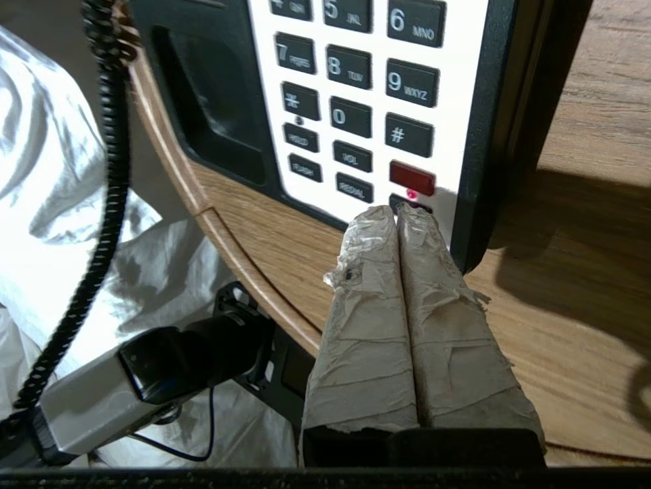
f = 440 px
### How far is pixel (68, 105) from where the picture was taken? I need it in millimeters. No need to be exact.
507

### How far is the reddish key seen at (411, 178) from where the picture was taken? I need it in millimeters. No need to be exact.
133

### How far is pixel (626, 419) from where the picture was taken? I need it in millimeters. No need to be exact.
163

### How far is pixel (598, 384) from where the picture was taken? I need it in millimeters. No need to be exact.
165

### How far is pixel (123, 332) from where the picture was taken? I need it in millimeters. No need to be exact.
677

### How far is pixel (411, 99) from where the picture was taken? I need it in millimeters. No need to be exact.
118

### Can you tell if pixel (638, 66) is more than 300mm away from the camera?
No

